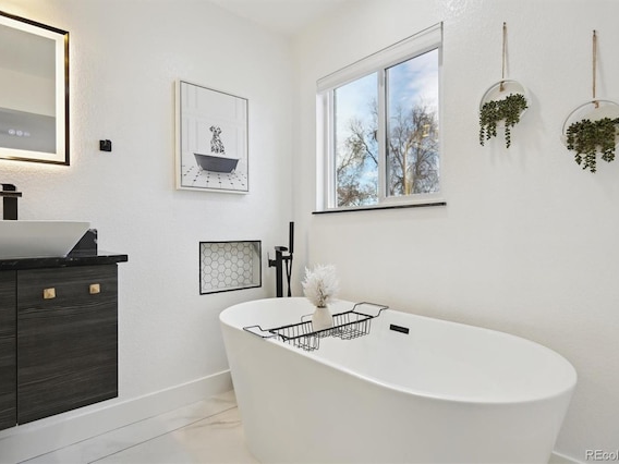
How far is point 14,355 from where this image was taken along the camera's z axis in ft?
4.56

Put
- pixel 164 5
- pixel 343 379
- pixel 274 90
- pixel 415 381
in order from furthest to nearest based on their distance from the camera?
pixel 274 90 > pixel 164 5 > pixel 415 381 > pixel 343 379

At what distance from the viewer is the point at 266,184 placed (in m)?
2.89

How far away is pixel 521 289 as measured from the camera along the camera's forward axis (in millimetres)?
1790

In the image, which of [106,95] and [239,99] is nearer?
[106,95]

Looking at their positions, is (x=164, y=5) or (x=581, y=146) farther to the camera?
(x=164, y=5)

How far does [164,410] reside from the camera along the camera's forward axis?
7.56 feet

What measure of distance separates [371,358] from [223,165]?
5.27ft

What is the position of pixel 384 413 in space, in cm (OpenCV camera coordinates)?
(24, 59, 119)

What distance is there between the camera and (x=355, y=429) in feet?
4.22

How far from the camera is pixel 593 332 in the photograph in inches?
62.7

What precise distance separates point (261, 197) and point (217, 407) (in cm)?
150

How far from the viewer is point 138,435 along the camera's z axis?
2.05 m

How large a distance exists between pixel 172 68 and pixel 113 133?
60cm

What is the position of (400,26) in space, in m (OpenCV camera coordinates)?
(0.57, -1.28, 2.30)

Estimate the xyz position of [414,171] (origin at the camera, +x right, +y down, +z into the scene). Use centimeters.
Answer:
(68, -39, 238)

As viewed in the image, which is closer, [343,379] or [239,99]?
[343,379]

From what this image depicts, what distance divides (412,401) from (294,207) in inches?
83.7

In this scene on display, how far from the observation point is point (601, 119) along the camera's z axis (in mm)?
1545

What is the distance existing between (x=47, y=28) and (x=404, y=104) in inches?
82.0

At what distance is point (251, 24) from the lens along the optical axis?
2.79 meters

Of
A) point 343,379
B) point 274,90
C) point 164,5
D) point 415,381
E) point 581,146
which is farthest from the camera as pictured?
point 274,90

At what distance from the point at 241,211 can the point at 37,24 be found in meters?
1.54
